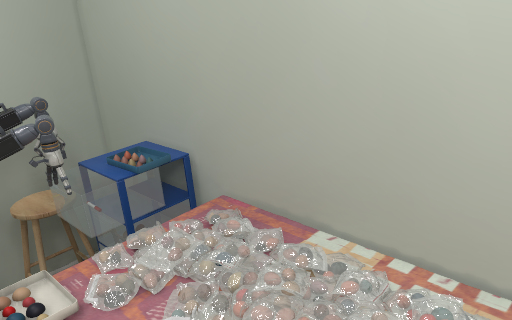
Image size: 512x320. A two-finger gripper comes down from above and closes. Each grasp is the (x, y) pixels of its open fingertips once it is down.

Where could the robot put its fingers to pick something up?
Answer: [[182, 314], [203, 309]]

